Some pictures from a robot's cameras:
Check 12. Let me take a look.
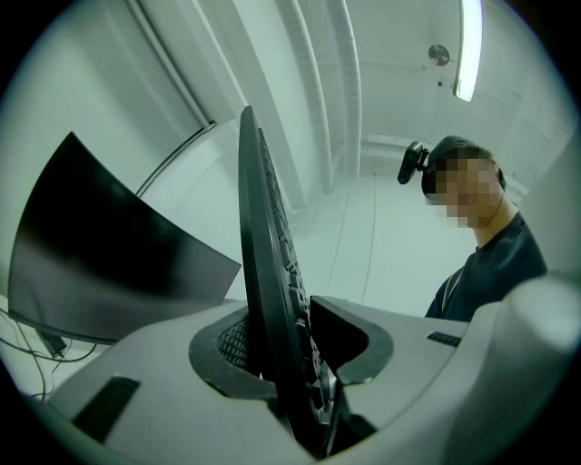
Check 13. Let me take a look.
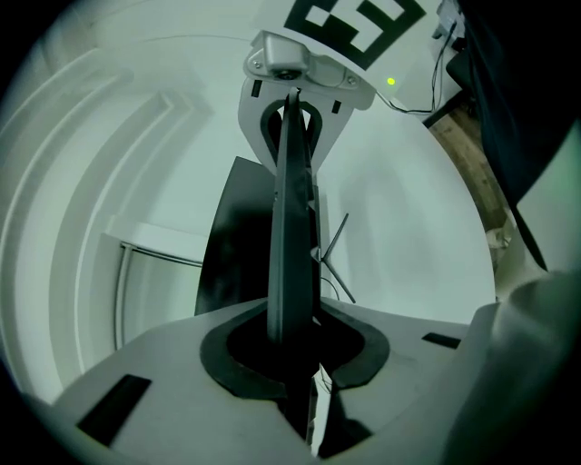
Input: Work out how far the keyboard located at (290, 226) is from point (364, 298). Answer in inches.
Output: 19in
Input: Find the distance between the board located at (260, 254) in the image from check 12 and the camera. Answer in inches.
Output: 3in
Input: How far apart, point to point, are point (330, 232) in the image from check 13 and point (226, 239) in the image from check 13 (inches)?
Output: 18in
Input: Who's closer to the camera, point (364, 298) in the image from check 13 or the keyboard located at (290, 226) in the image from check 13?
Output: The keyboard located at (290, 226) in the image from check 13
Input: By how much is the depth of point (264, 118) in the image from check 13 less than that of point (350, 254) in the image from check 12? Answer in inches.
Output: 39in
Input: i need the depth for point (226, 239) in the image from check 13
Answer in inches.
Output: 14in
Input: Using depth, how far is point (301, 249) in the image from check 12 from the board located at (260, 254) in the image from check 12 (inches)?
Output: 46in
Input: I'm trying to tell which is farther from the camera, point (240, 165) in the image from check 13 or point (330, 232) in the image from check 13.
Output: Point (330, 232) in the image from check 13
